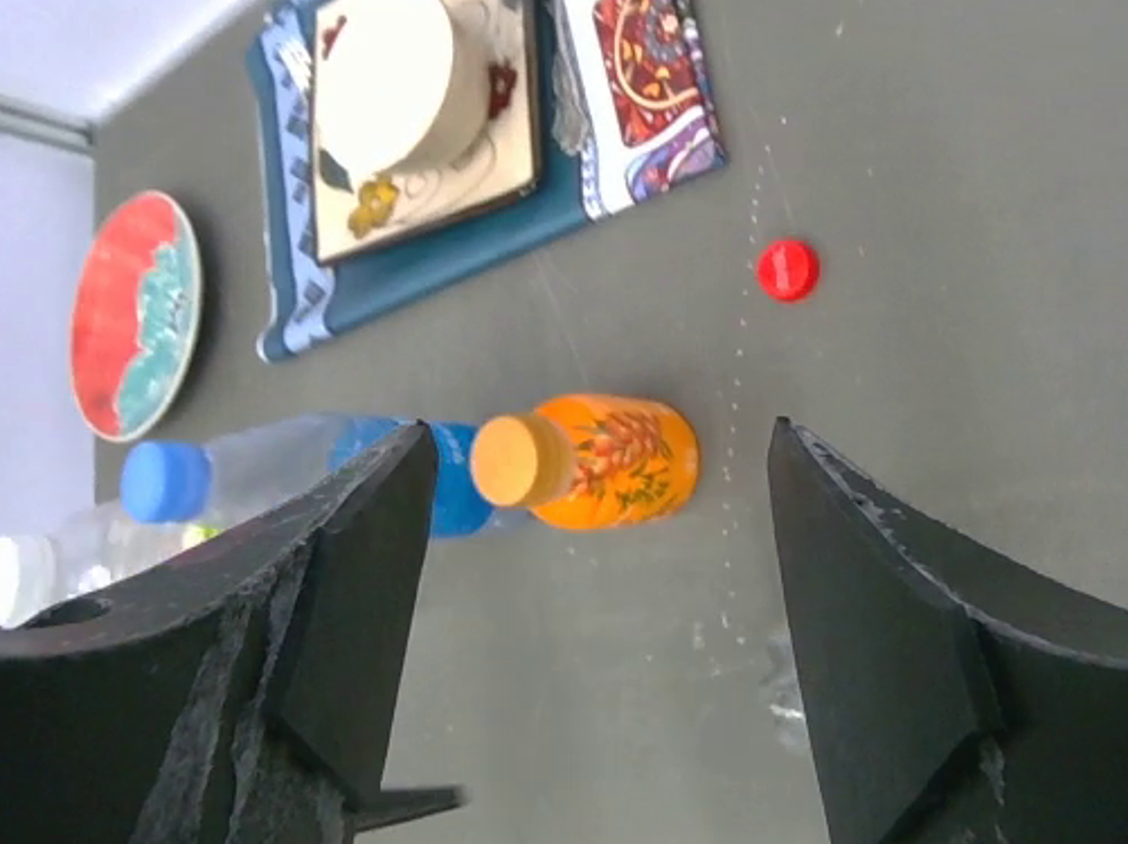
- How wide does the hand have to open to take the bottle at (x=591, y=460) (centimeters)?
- Looks like 6.0 centimeters.
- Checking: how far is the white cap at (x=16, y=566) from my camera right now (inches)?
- That's 15.2 inches.
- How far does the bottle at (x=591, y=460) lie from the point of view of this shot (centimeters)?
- Looks like 38.9 centimeters.
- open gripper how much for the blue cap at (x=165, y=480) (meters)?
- 0.036 meters
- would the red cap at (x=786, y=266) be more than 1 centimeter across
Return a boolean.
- True
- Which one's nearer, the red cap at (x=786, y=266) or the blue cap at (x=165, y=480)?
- The blue cap sits closer.
